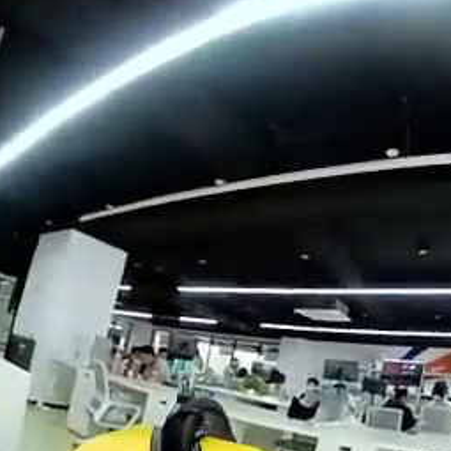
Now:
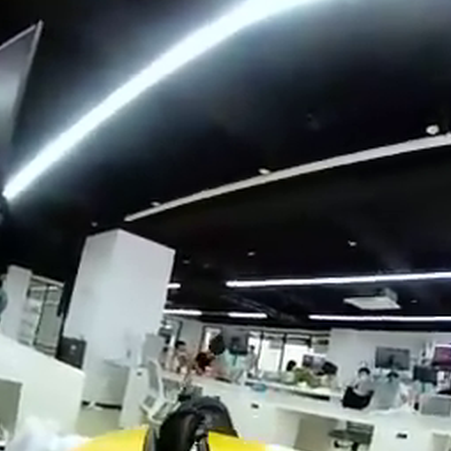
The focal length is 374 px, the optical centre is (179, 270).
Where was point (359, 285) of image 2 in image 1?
[311, 297]
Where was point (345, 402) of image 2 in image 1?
[291, 412]
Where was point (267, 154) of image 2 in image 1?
[228, 164]
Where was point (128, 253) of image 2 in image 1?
[80, 254]
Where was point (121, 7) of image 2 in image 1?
[93, 8]
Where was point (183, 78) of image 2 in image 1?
[148, 83]
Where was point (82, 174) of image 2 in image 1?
[41, 171]
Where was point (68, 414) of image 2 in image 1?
[15, 413]
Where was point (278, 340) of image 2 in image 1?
[228, 346]
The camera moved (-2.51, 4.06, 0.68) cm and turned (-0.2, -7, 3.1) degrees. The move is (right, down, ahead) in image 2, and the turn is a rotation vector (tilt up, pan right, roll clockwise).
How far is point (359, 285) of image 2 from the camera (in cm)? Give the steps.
Same point in image 1: (311, 297)
Lens distortion: too large to triangulate
Estimated depth ≈ 466.1 cm
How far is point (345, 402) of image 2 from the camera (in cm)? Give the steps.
Same point in image 1: (291, 412)
Lens distortion: too large to triangulate
Estimated depth ≈ 291.8 cm
